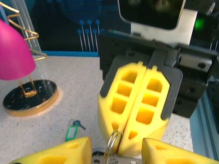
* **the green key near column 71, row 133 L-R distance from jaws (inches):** left: 4
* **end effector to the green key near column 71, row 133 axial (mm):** 236
